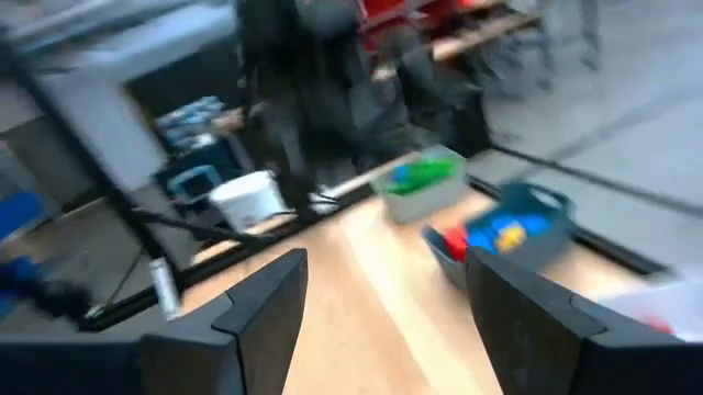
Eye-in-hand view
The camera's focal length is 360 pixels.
The z-distance from the camera to pixel column 676, row 157 is 6.7 feet.
Measured point to point, pixel column 490, row 370 and pixel column 201, row 213 are 8.6 feet apart.
The distance from pixel column 676, row 157 to pixel column 491, row 41 is 7.9 feet.
